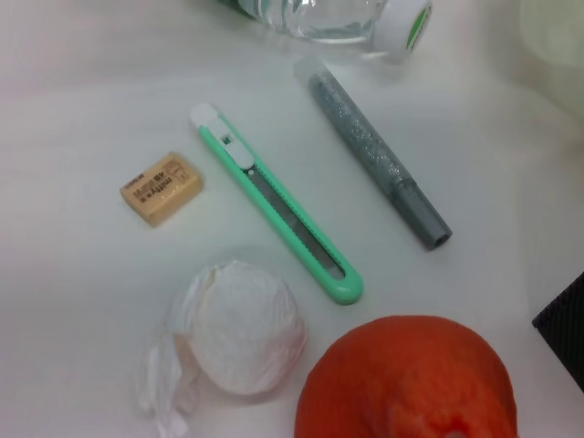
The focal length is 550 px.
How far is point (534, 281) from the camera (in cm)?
24.8
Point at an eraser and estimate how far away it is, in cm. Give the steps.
Pixel: (162, 187)
Opposite edges: (134, 210), (192, 165)
Size in pixels = sqrt((192 - 134)^2 + (210 - 165)^2) = 73 px
True size: about 3.4 cm
Distance from the camera = focal length * true size / size in pixels = 550 * 3.4 / 73 = 25.6 cm
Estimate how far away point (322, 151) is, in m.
0.283
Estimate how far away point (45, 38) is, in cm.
32.2
